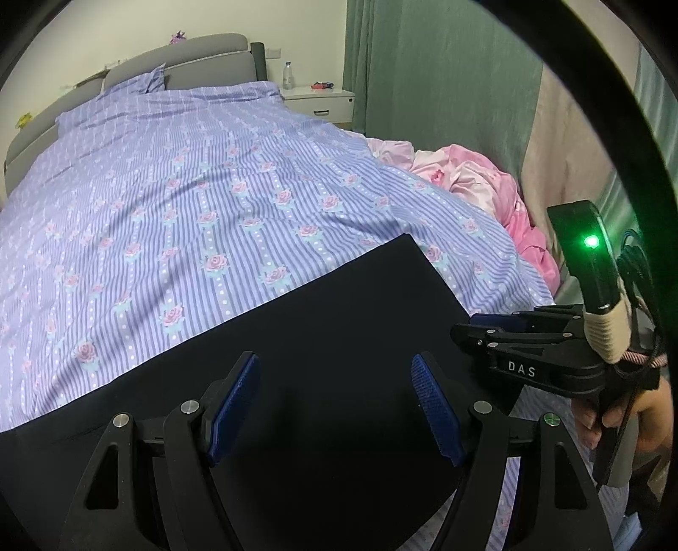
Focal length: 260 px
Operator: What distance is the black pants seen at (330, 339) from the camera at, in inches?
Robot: Estimated at 7.4 inches.
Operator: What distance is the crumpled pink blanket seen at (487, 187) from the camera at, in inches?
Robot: Estimated at 24.9 inches.
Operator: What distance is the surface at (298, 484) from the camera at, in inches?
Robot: Estimated at 4.9 inches.
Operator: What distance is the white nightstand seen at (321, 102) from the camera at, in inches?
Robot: Estimated at 51.9 inches.
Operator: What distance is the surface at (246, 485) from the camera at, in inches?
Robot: Estimated at 4.6 inches.
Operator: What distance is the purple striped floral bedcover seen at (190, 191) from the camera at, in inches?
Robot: Estimated at 11.7 inches.
